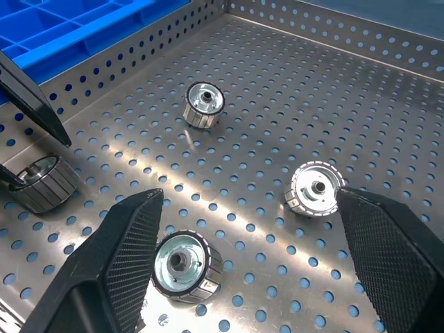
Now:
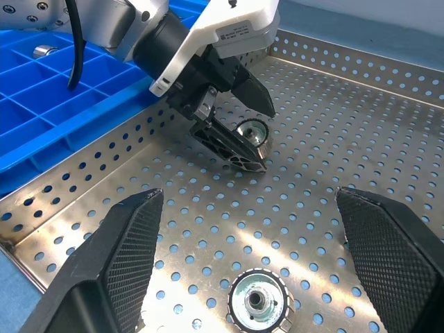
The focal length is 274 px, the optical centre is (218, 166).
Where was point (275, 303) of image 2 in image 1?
[199, 264]
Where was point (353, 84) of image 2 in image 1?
[312, 44]
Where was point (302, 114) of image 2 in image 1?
[255, 74]
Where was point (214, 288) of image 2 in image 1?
hidden
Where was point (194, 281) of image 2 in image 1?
hidden
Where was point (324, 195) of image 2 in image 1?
[269, 156]
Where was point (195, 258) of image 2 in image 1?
hidden
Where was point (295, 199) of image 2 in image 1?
[239, 160]
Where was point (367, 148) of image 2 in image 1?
[319, 109]
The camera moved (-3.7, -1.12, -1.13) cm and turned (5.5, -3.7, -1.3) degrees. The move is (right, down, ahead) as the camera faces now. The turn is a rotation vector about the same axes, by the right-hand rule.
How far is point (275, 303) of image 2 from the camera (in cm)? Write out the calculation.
In image 1: (199, 264)
Lens distortion: small
Corrected for the turn = (199, 264) rotated by (-5.5, 3.7, 1.3) degrees = (214, 294)
Parallax in x = 214 - 275 = -61 px
Pixels from centre = 214 - 218 = -4 px
Depth = (focal length * move right - pixels from centre * move ahead) / parallax = (274 * (-3.7) - (-4) * (-1.13)) / (-61) = (-1013.8 - 4.52) / (-61) = -1018.32 / (-61) = 16.7 cm
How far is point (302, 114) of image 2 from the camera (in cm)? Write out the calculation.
In image 1: (255, 74)
Lens distortion: small
Corrected for the turn = (255, 74) rotated by (-5.5, 3.7, 1.3) degrees = (274, 103)
Parallax in x = 274 - 302 = -28 px
Pixels from centre = 274 - 218 = 56 px
Depth = (focal length * move right - pixels from centre * move ahead) / parallax = (274 * (-3.7) - 56 * (-1.13)) / (-28) = (-1013.8 - (-63.28)) / (-28) = -950.52 / (-28) = 33.9 cm
